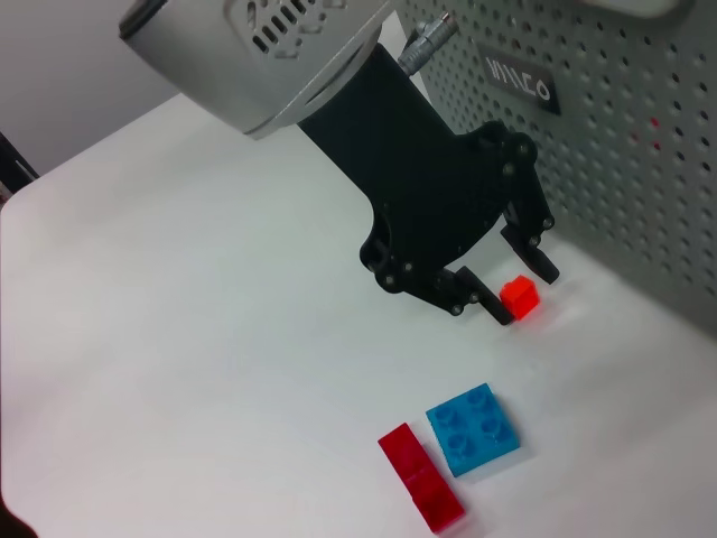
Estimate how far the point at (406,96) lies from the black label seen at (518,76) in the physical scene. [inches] ~3.7 in
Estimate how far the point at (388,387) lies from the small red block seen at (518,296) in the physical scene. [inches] ~3.1 in
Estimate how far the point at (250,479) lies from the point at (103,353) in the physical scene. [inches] ~6.6 in
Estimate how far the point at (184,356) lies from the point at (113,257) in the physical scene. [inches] ~5.9 in
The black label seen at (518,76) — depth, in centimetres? Depth: 29.1 cm.
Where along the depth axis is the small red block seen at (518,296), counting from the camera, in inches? Estimated at 13.0 in.
